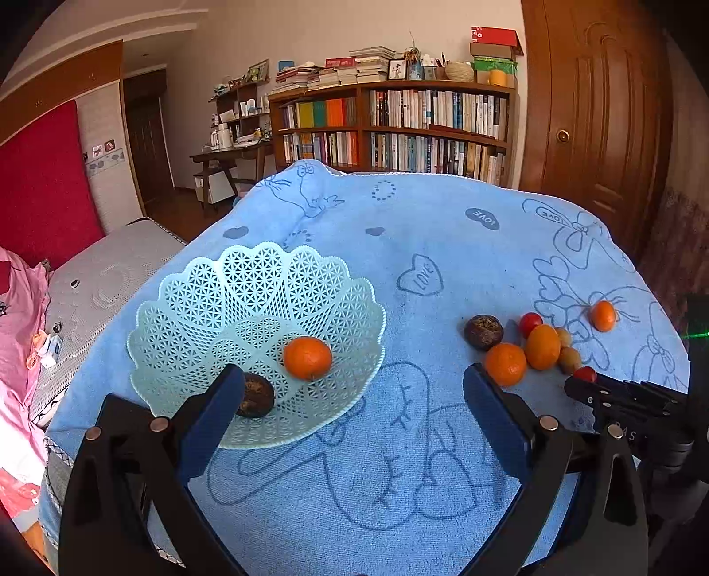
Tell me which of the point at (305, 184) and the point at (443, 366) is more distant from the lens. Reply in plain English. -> Of the point at (305, 184) and the point at (443, 366), the one sitting further away is the point at (305, 184).
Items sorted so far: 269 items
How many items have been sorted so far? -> 269 items
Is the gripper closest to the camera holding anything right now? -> No, it looks empty.
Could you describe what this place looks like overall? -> It's an indoor room where a blue patterned cloth covers a large surface, with a light blue openwork basket and various fruits on it. Black robotic grippers reach in from the bottom and the right side. Behind are a wooden bookcase full of books, a wooden door and, off to the left, a bed-like surface with pink fabric.
